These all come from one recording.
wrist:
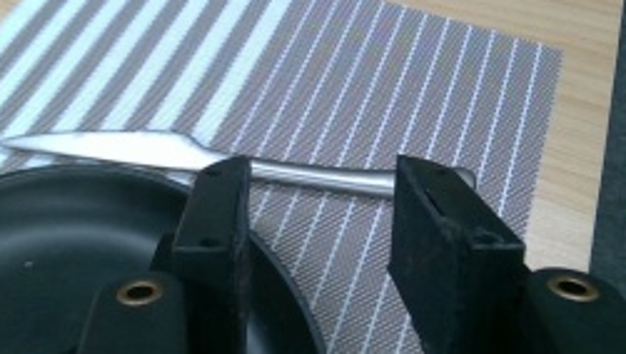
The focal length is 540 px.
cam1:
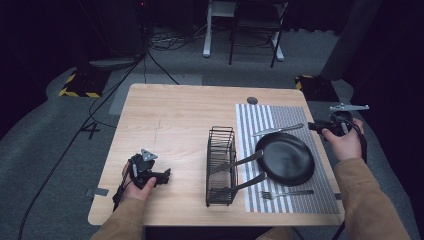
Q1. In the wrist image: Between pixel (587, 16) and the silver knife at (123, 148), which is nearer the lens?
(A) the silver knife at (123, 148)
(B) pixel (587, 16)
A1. (A)

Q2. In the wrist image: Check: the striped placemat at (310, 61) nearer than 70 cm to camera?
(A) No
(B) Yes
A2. (B)

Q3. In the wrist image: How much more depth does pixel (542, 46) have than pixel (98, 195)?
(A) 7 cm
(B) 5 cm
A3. (A)

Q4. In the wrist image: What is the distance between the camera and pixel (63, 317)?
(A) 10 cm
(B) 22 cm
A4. (B)

